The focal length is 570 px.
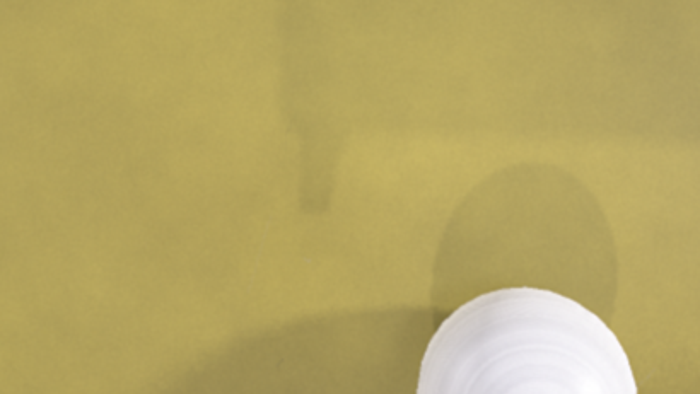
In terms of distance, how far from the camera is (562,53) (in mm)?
151

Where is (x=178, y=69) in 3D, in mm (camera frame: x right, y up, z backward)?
(-47, 35, -168)

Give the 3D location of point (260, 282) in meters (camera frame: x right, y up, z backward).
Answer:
(-0.025, -0.024, -0.161)

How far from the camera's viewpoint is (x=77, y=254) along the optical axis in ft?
0.559

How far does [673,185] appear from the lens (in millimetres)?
144

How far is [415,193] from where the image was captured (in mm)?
155

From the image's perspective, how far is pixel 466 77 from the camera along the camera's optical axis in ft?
0.507

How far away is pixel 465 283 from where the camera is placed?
0.152m

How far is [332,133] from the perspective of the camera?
160 millimetres

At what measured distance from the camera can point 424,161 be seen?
0.155m

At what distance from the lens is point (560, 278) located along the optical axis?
0.484 ft

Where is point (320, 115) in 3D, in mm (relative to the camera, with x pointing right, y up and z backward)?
(-8, 22, -161)
